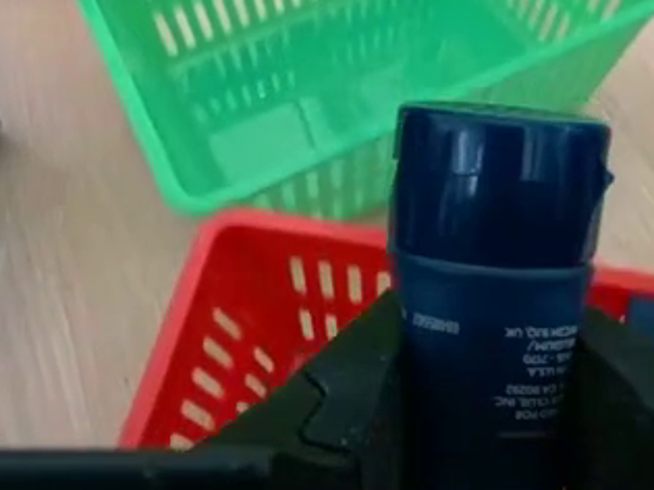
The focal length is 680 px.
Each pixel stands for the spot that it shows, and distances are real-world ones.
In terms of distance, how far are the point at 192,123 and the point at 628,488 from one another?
187 millimetres

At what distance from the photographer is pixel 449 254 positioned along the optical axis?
0.260 feet

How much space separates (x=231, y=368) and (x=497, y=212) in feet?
0.316

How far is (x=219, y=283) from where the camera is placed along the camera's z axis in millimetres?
148

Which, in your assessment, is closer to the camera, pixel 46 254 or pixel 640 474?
pixel 640 474

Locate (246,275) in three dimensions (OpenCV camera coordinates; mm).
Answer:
(-18, 7, 155)

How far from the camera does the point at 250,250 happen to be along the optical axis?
15.1 cm

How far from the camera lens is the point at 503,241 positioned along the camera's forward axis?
77mm

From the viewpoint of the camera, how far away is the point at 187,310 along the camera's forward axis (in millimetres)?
139

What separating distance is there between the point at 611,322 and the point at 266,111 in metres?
0.164

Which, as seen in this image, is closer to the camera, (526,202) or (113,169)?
(526,202)

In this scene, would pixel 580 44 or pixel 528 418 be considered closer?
pixel 528 418

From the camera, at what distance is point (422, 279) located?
82 millimetres

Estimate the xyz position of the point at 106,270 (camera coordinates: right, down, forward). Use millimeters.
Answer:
(-64, 7, 208)

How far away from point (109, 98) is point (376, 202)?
103 mm

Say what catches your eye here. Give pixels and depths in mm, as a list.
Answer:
- red tray [279, 331]: 174 mm

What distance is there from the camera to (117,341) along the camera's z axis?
0.648 ft

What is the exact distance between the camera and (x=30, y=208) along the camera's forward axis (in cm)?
22.0
